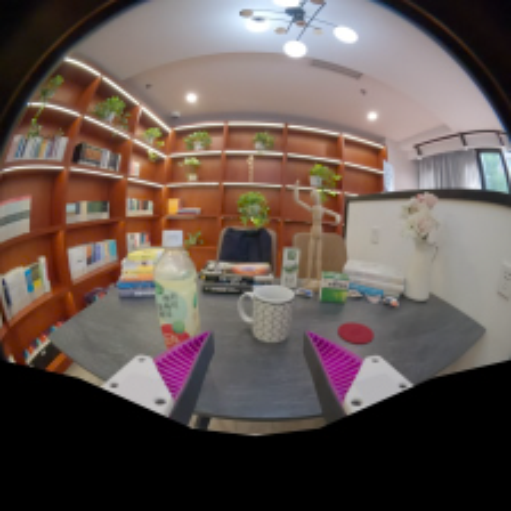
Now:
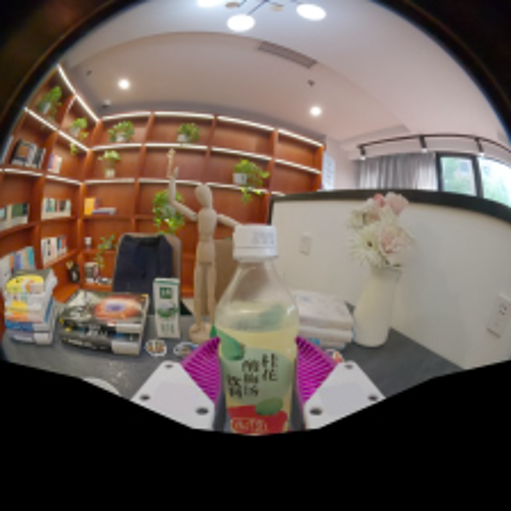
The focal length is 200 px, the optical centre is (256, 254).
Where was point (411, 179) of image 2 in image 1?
[460, 175]
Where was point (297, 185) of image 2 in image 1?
[366, 186]
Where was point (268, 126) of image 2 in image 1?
[333, 132]
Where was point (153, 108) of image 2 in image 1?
[226, 119]
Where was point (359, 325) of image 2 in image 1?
[408, 283]
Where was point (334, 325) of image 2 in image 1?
[392, 280]
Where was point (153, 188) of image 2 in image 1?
[237, 190]
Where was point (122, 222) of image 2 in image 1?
[208, 220]
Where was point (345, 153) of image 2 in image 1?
[405, 154]
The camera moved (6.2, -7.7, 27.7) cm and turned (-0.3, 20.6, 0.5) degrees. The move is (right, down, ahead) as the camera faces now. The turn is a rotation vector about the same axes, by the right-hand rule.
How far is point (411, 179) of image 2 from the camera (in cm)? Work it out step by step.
Match in image 1: (460, 175)
Lens distortion: too large to triangulate
Estimated depth ≈ 184.6 cm
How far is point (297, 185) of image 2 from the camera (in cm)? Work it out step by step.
Match in image 1: (366, 186)
Lens distortion: too large to triangulate
Estimated depth ≈ 263.8 cm
